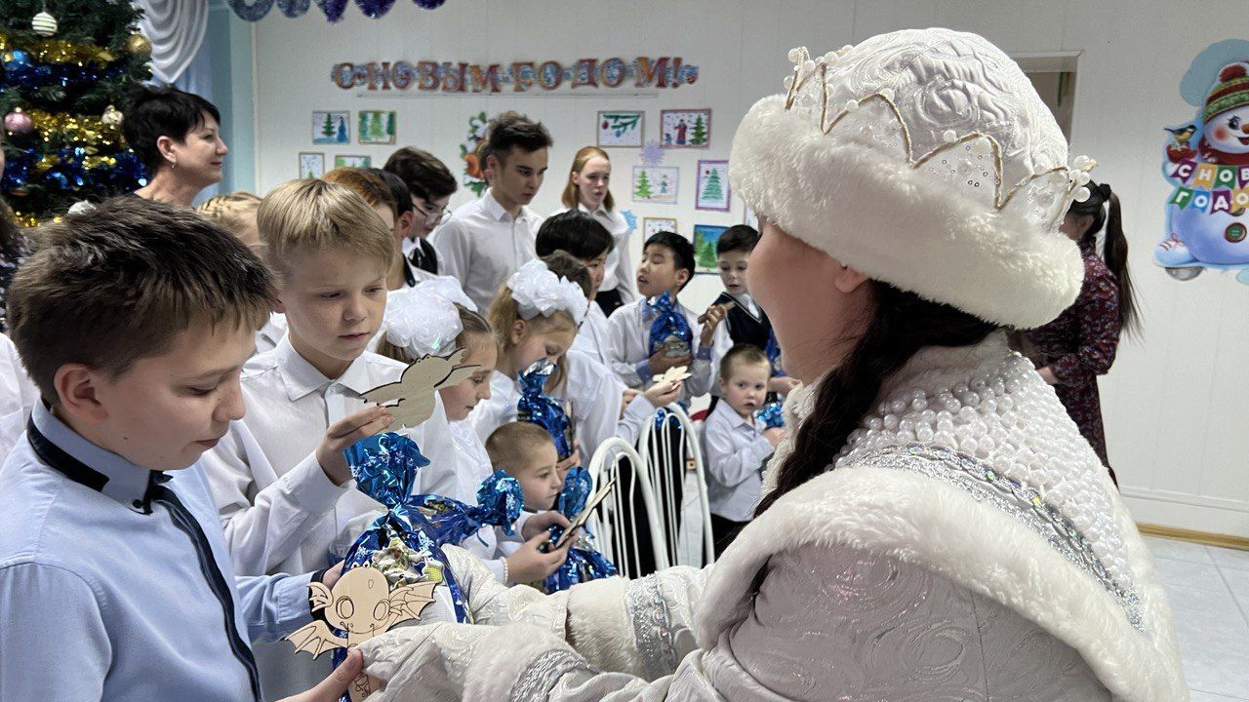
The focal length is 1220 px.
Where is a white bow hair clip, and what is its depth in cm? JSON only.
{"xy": [426, 316], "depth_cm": 176.0}
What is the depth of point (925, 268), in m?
0.978
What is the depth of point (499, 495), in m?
1.299
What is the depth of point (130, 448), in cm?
101.0
